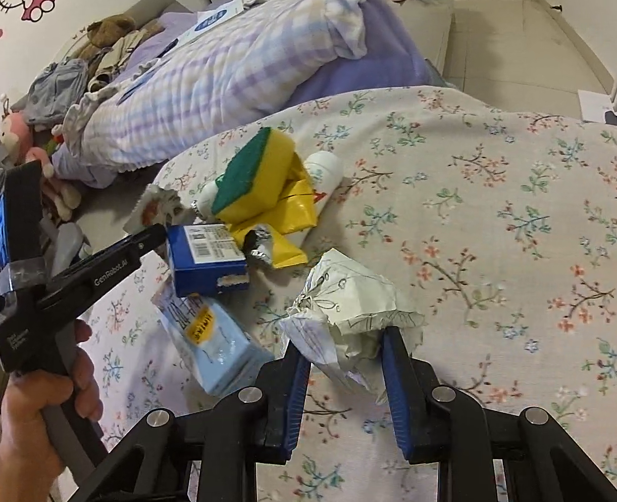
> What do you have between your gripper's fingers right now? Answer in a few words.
A crumpled piece of white paper
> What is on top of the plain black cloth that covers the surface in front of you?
The cloth isn't plain black; it's pale with a floral print, and it has a pile of packets, a sponge and crumpled paper on it.
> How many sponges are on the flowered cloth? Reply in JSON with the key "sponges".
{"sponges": 1}
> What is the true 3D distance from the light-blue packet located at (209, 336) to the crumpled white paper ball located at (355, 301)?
0.138 metres
